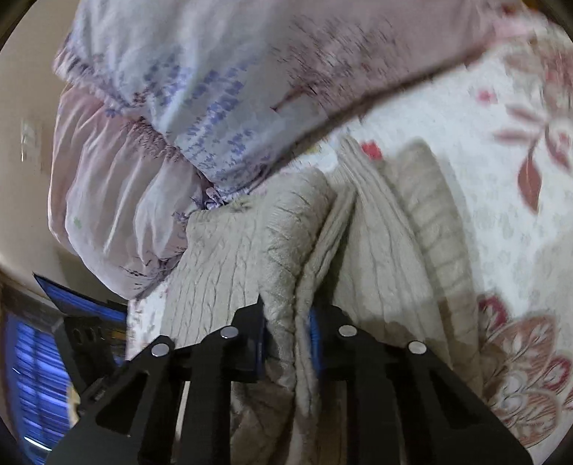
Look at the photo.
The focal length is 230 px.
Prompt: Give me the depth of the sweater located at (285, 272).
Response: 10.6 cm

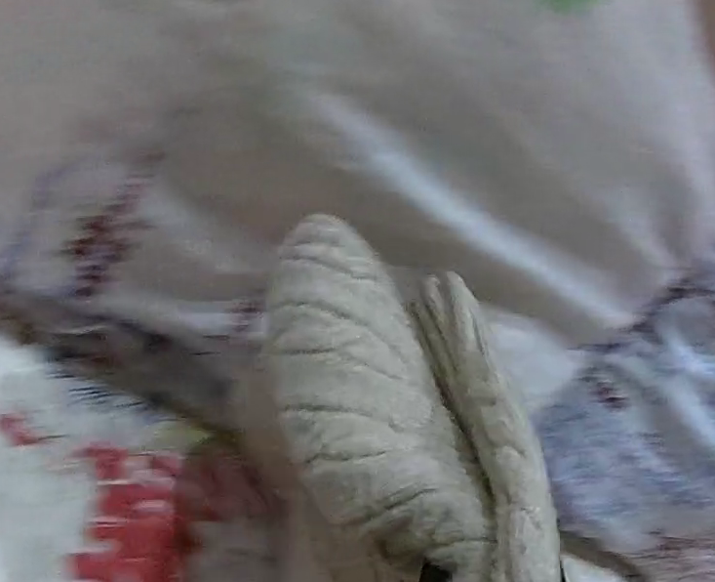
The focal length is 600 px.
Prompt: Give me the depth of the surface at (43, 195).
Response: 16.3 cm

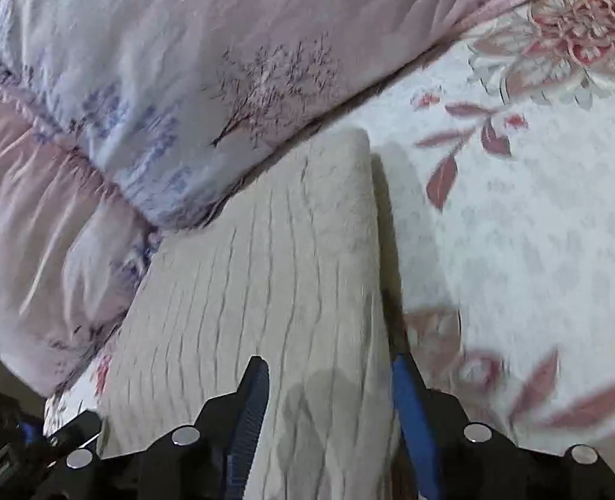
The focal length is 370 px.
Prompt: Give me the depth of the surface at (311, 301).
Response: 16.7 cm

